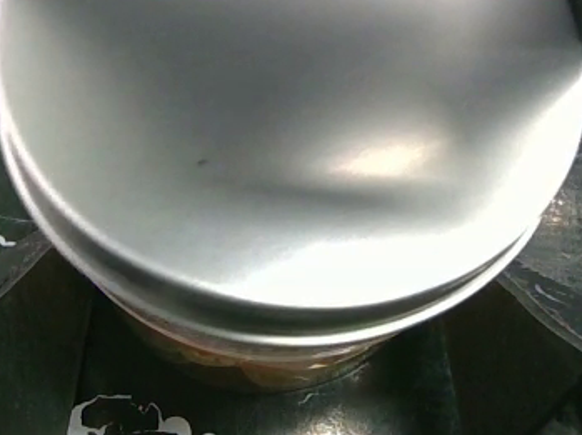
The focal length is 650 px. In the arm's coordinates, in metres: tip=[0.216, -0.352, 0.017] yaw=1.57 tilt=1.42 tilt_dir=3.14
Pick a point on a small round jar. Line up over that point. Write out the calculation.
Small round jar: at (291, 65)
Spot straight below the gripper: (272, 238)
Error right in the image: about -0.001 m
Error up in the image: about -0.009 m (as if seen from straight overhead; perspective puts the point's pixel above the landing spot)
Image right, in the arm's axes = (cos(yaw), sin(yaw)) = (cos(1.57), sin(1.57)) = (0.001, 1.000)
Image up, in the arm's axes = (-sin(yaw), cos(yaw)) = (-1.000, 0.001)
Move = error right * image right + error up * image up = -0.001 * (0.001, 1.000) + (-0.009) * (-1.000, 0.001) = (0.009, -0.001) m
New position = tip + move = (0.216, -0.352) + (0.009, -0.001) = (0.225, -0.353) m
Distance to move = sqrt(0.009^2 + (-0.001)^2) = 0.009 m
Lined up already (within 0.02 m)? 0.009 < 0.02, so yes
